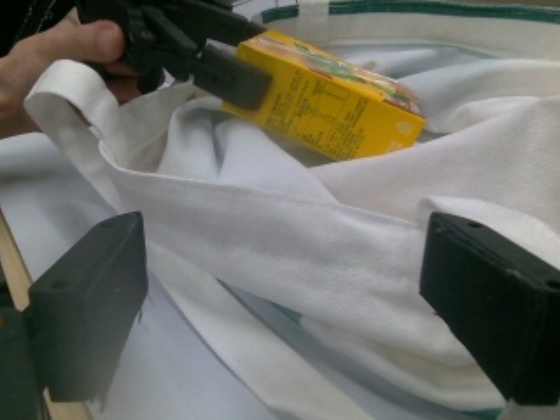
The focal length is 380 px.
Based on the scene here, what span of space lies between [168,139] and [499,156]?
0.162 metres

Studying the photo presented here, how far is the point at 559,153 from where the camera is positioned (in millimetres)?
158

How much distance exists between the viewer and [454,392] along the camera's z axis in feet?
0.483

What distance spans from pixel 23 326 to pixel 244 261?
0.359 ft

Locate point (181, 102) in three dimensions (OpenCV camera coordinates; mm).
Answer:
(-60, -66, 228)

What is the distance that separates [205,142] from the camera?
0.214m

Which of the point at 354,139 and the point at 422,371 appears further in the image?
the point at 354,139

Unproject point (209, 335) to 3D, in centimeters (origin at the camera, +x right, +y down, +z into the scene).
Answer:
(-3.4, 5.9, 17.7)

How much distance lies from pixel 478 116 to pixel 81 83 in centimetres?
22.2

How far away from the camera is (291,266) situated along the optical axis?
157mm

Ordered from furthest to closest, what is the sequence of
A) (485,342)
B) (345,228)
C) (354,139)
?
(354,139), (345,228), (485,342)

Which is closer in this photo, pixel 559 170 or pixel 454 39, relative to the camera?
pixel 559 170

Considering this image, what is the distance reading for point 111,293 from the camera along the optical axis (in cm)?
7.3

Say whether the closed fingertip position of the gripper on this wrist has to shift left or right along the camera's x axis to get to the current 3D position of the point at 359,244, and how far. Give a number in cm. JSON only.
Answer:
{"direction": "right", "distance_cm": 3.1}

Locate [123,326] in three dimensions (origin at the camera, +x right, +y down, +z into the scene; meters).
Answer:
(-0.034, 0.025, 0.080)

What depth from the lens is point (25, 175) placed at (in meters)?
0.300

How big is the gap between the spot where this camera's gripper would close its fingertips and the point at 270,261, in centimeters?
4.9

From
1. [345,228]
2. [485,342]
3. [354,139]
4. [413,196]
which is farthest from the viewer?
[354,139]

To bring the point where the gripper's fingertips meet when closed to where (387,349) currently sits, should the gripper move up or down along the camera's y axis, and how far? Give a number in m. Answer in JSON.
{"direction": "down", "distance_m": 0.049}

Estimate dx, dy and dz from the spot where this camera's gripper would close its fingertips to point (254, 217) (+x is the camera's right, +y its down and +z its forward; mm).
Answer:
(-10, -3, 45)

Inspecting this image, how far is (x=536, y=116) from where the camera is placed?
0.164 metres

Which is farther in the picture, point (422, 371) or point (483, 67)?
point (483, 67)

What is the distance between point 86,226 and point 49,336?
0.680 feet

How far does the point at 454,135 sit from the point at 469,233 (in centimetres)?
10.3

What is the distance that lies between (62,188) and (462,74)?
0.294m

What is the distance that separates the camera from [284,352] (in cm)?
16.7

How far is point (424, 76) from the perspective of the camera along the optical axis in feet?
0.871
